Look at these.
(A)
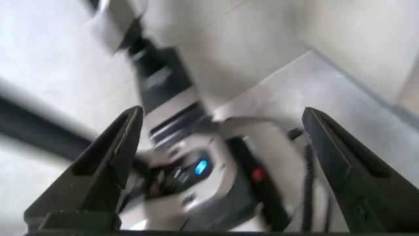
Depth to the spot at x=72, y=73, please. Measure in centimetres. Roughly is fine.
71
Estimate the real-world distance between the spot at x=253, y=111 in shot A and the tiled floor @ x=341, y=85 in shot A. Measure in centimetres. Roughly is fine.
34
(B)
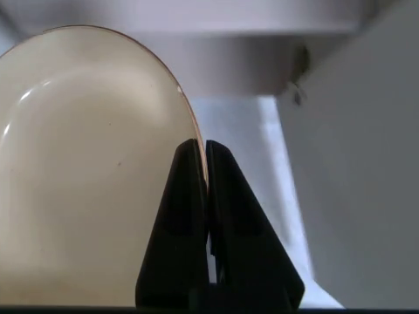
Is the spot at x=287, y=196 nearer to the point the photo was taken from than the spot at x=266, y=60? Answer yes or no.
No.
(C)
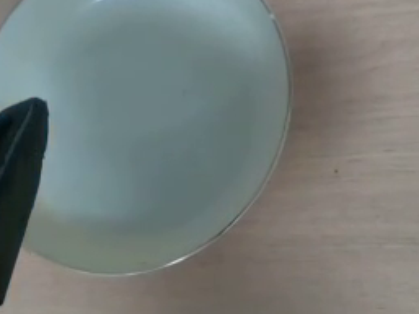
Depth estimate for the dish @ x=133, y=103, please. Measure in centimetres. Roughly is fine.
26
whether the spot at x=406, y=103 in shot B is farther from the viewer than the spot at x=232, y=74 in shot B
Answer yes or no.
No.
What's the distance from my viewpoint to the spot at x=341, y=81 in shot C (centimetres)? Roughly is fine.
23
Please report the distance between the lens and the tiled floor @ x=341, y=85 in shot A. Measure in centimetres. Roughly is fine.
80
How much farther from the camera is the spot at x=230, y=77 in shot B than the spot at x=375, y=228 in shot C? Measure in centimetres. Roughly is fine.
41
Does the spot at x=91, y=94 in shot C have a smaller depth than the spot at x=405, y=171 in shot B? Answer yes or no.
Yes.
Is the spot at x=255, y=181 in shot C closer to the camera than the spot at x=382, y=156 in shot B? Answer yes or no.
Yes.
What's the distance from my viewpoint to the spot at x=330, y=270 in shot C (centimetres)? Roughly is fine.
22
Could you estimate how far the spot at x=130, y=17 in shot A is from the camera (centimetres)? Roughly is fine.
48
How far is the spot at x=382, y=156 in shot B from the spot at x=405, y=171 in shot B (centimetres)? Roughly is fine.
3
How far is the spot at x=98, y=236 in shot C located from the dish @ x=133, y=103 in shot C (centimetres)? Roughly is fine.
7
